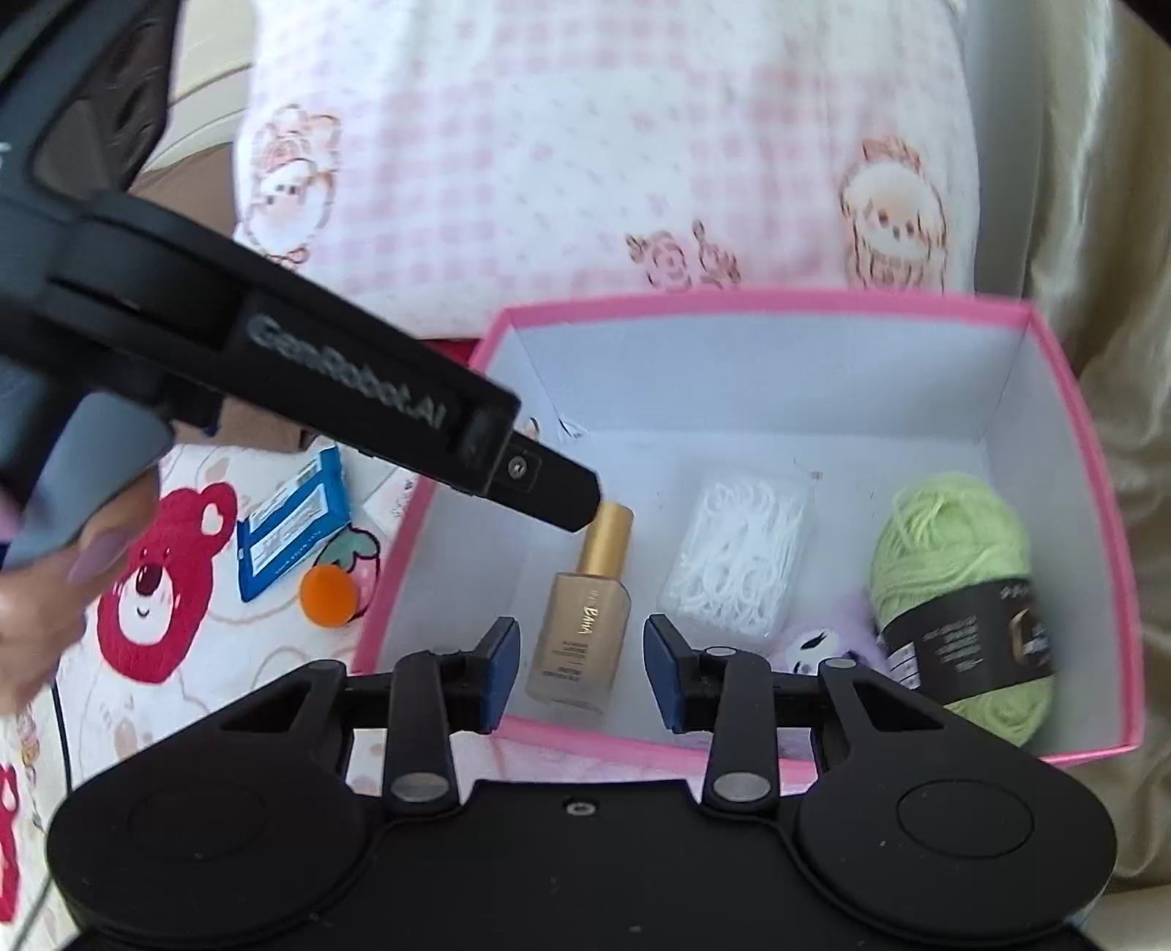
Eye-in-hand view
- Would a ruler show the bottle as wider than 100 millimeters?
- No.
